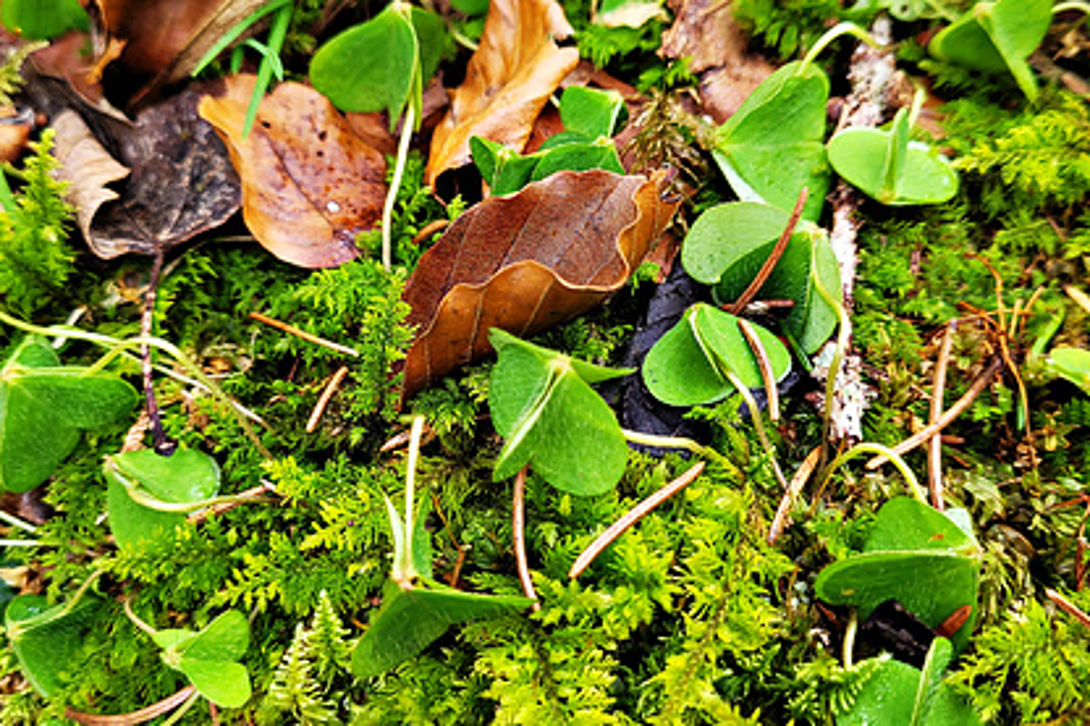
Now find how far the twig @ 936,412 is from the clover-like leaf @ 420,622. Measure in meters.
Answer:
They're about 0.099 m apart.
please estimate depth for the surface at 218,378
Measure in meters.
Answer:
Roughly 0.187 m from the viewpoint.
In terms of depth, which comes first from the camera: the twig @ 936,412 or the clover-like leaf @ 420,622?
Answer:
The clover-like leaf is nearer the lens.
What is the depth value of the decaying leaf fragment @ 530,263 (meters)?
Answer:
It's roughly 0.156 m from the lens.
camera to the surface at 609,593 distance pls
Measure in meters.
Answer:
0.153 m, roughly.
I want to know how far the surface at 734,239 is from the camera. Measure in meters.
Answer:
The depth is 0.172 m.
